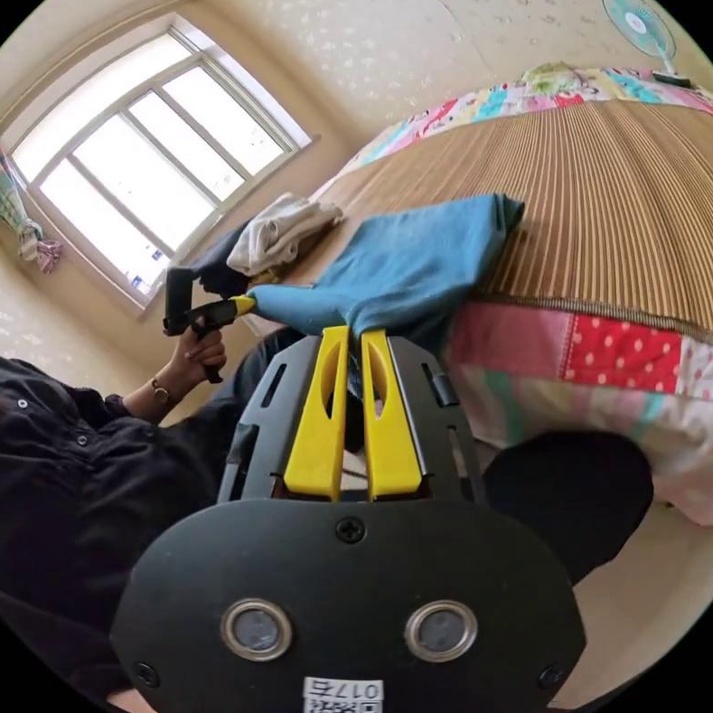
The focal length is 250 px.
I need the actual distance from the point at (379,130) to the point at (536,378), not the on-screen one. Reply in plain English.
Answer:
The point at (379,130) and the point at (536,378) are 79.5 inches apart.
Is the point at (392,145) located more distant from the camera compared to the point at (276,456)? Write 1 for yes and 0 for no.
Answer:
1
Does the camera see the point at (379,130) at a greater distance than the point at (306,237)? Write 1 for yes and 0 for no.
Answer:
1
Tell me: the point at (536,378) or the point at (310,230), which is nearer the camera? Reply in plain English.
Answer:
In the depth comparison of the point at (536,378) and the point at (310,230), the closer one is the point at (536,378).
The point at (557,433) — depth? Reply in plain English.
Answer:
The point at (557,433) appears at a camera distance of 8.4 inches.
